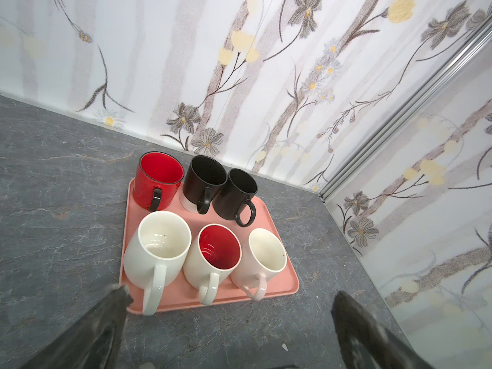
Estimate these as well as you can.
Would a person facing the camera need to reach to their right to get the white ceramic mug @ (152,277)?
yes
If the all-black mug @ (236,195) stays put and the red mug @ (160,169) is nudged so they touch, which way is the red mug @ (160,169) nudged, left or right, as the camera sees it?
right
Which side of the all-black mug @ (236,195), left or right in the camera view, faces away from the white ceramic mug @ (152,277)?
right
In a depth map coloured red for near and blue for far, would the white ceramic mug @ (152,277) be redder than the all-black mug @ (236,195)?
yes
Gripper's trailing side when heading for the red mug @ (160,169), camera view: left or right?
right
